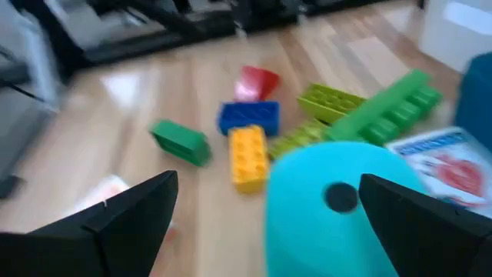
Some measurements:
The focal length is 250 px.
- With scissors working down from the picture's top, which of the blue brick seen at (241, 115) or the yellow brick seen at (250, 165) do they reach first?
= the blue brick
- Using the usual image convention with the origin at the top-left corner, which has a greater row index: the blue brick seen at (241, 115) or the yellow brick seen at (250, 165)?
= the yellow brick
